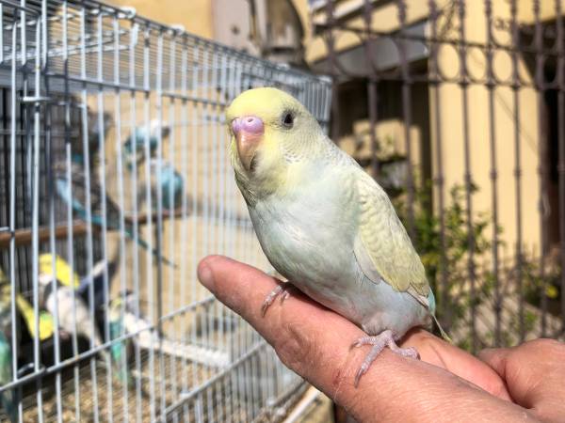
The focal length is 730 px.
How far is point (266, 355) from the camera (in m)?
0.539
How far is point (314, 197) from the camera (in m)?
0.278
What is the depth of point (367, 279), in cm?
30.0
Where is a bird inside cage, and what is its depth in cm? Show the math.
Location: (82, 305)
Opposite edges: (44, 254), (129, 381)
Size in pixels = sqrt((129 - 44)^2 + (381 - 254)^2) = 153 px
Actual size ≈ 10.2 cm
Depth = focal length * actual size / size in pixels = 730 * 10.2 / 153 = 48.7 cm
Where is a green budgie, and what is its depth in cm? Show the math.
Location: (325, 221)
Opposite edges: (237, 97), (415, 356)
Size in pixels = sqrt((415 - 237)^2 + (356 - 97)^2) = 314 px
Actual size ≈ 12.3 cm
Depth = focal length * actual size / size in pixels = 730 * 12.3 / 314 = 28.6 cm
